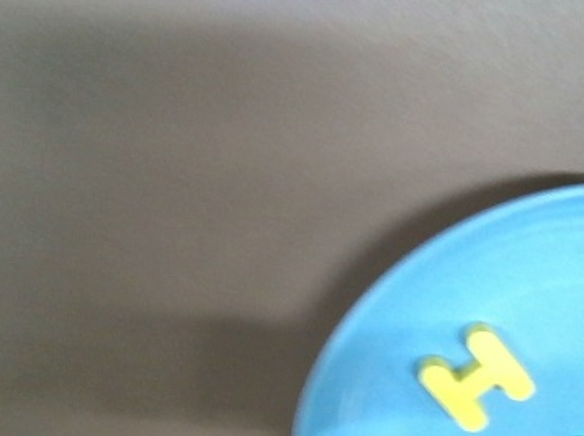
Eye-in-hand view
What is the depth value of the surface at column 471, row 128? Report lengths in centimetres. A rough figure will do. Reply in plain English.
Relative to the camera, the surface at column 471, row 128 sits at a depth of 19 centimetres.

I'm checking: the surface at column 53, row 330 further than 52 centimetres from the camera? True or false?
False.

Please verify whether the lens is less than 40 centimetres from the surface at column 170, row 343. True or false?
True.

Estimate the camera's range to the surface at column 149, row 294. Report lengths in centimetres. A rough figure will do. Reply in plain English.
The camera sees the surface at column 149, row 294 at a depth of 22 centimetres.

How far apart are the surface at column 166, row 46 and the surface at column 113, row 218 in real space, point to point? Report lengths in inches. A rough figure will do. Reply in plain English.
Between the surface at column 166, row 46 and the surface at column 113, row 218, the distance is 2 inches.

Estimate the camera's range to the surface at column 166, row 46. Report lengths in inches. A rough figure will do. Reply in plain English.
The surface at column 166, row 46 appears at a camera distance of 8 inches.

